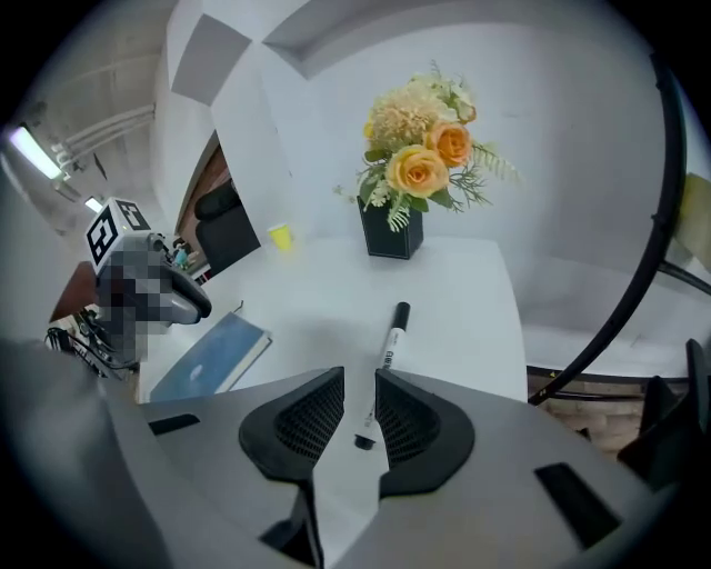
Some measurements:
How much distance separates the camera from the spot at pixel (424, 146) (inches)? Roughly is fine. about 4 in
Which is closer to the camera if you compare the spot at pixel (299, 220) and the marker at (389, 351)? the marker at (389, 351)
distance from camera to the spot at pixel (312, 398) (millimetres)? about 73 mm
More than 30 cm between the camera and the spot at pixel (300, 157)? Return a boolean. true
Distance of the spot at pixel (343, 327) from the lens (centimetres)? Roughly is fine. about 20 cm
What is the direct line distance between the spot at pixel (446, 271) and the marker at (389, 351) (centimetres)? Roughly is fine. about 16 cm
